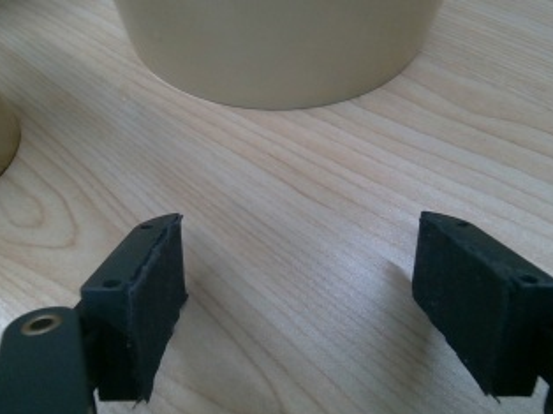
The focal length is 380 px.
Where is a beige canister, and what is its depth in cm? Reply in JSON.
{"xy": [252, 53], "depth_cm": 12.0}
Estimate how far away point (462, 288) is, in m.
0.07
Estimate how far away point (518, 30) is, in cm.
16.3
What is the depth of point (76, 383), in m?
0.05
